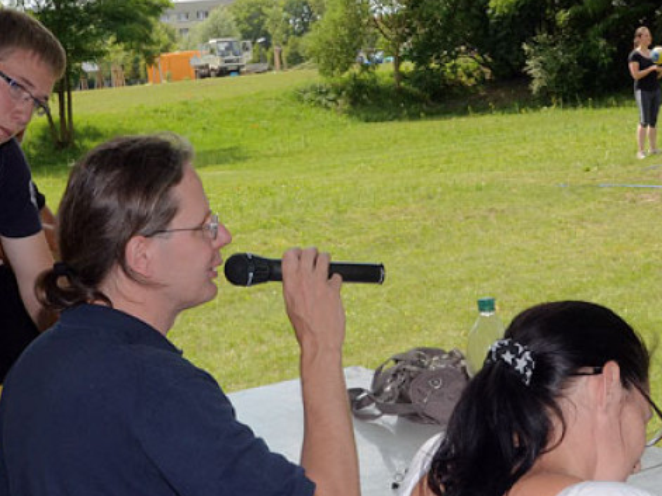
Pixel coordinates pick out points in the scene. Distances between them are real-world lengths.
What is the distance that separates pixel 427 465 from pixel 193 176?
1.96ft

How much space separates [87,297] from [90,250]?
3.2 inches

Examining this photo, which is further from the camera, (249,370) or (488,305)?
(249,370)

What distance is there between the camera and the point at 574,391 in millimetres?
1566

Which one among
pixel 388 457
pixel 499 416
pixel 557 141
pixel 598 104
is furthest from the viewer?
pixel 598 104

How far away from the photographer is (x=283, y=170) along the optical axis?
59.9 ft

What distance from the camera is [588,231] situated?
9755 millimetres

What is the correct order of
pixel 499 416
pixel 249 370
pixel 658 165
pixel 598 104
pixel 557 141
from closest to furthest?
pixel 499 416 → pixel 249 370 → pixel 658 165 → pixel 557 141 → pixel 598 104

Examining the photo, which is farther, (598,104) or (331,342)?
(598,104)

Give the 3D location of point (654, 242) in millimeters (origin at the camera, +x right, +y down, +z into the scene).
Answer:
(2467, -43, 9037)

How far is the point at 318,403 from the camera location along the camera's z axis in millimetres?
1776

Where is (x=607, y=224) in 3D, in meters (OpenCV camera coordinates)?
(2.33, -0.20, 9.95)

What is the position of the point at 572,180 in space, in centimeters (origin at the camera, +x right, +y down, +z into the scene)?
(258, -72, 1263)

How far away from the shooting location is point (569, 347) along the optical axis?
156 centimetres

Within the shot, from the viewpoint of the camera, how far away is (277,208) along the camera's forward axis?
13.0 m

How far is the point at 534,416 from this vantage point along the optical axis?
1.56m

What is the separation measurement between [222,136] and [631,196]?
16.0 m

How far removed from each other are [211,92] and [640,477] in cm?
3088

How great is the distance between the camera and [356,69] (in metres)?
29.2

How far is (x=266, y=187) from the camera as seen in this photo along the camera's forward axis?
15.2 metres

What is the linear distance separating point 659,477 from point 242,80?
112 ft

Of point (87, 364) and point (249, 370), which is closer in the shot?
point (87, 364)

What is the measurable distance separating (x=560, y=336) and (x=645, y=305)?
5967mm
